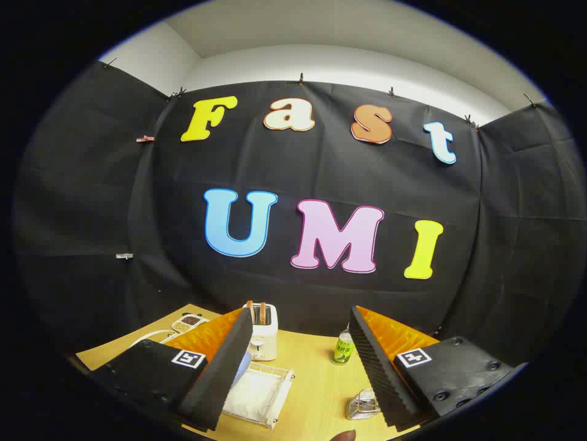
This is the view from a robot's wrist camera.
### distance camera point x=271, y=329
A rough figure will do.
49 cm.

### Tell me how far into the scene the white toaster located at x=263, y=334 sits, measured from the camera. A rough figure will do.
47 cm.

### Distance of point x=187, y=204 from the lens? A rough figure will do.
81 cm.

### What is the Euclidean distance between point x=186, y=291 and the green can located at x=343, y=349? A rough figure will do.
77 cm.

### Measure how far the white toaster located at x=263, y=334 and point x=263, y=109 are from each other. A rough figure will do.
100 cm.

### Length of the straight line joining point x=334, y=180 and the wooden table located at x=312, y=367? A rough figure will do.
77 cm.

